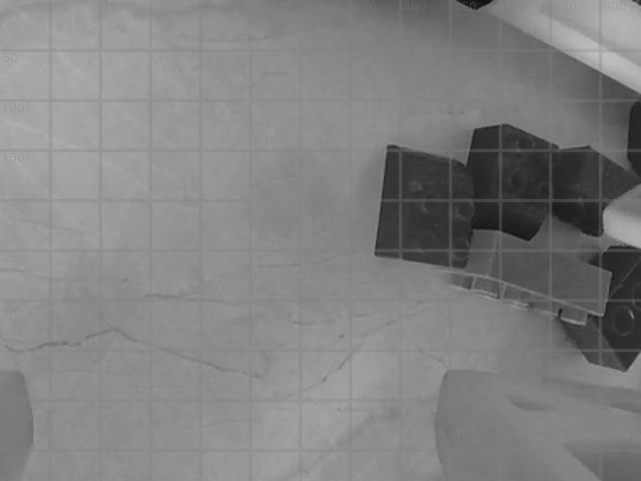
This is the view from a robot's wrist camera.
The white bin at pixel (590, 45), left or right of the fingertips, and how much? 14.8 cm right.
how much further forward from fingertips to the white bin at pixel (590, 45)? 18.3 cm.
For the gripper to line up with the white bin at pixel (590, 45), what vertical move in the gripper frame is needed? 0.5 cm up.
